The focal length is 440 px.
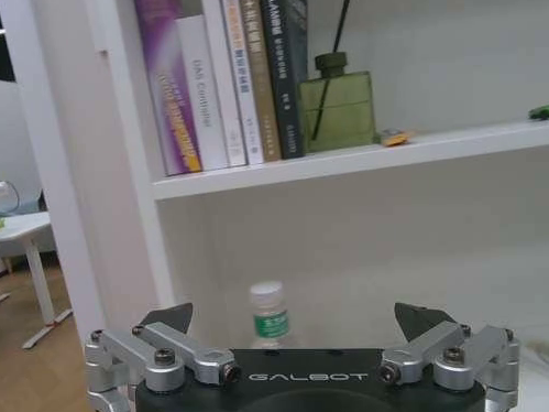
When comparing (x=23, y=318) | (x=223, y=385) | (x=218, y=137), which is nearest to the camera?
(x=223, y=385)

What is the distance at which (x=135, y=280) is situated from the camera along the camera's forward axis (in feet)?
2.41

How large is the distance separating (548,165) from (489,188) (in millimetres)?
95

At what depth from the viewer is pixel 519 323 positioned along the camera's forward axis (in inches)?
28.01

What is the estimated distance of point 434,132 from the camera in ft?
2.06

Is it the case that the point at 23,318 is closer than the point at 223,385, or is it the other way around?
the point at 223,385

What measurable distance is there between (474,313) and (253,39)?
22.05 inches

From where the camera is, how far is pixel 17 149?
4730 millimetres

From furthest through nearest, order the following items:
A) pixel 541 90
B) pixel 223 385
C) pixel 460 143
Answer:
pixel 541 90, pixel 460 143, pixel 223 385

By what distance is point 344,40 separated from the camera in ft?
2.12

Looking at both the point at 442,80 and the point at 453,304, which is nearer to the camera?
the point at 442,80

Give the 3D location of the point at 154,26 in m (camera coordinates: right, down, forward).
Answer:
(-0.132, -0.198, 0.478)

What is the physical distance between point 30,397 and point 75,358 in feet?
1.17

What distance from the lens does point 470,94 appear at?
2.142ft

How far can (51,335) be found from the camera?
114.45 inches

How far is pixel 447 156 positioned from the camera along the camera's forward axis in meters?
0.43

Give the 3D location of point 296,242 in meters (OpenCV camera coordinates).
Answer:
(0.036, 0.060, 0.702)

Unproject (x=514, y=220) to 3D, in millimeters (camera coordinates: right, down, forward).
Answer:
(381, 24, 684)

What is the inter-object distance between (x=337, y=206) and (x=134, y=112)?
36.2cm

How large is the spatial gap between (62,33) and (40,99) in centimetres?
10.8

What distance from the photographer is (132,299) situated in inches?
29.13

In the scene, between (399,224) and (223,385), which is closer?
(223,385)

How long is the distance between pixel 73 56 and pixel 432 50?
0.55 meters
